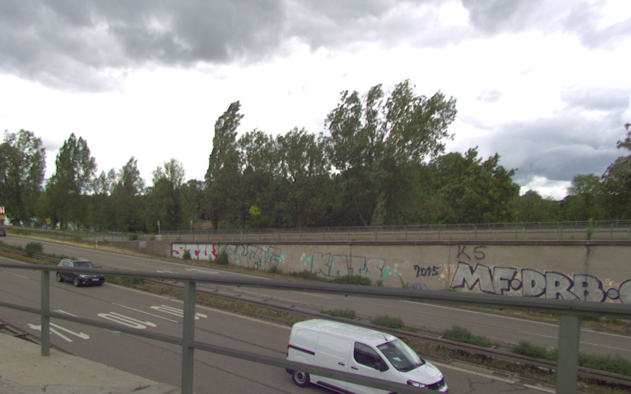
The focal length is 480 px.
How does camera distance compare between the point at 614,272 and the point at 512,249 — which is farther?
the point at 512,249

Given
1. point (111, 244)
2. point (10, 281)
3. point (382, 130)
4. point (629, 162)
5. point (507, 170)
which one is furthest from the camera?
point (111, 244)

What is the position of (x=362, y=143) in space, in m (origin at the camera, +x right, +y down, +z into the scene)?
(4.75, -5.33, 50.38)

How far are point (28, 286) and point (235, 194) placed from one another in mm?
27731

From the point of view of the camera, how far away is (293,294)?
109 ft

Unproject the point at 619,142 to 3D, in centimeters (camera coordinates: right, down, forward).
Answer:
(2246, -383, 3844)

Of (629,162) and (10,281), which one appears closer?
(10,281)

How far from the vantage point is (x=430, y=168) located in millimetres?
55350

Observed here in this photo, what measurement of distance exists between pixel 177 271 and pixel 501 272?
2682 cm

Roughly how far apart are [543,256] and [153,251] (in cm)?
4130

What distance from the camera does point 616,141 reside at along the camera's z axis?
1528 inches

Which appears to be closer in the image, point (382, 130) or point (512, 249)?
point (512, 249)

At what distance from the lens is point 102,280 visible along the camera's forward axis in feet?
109

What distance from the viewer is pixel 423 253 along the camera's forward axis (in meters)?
35.4

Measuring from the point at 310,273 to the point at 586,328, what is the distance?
2041 centimetres

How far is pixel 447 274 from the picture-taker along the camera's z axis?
113 feet

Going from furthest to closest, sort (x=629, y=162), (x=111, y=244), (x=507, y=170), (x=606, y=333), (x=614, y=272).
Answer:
(x=111, y=244)
(x=507, y=170)
(x=629, y=162)
(x=614, y=272)
(x=606, y=333)

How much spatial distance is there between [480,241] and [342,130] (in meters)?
24.2

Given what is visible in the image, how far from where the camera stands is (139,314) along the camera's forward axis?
23467 mm

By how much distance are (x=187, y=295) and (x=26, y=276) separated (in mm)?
15032

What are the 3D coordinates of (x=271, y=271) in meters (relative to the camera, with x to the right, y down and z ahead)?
(-4.12, 6.70, 43.35)

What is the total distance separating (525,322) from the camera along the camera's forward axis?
91.3 feet

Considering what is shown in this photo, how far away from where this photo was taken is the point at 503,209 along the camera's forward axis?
42.9m
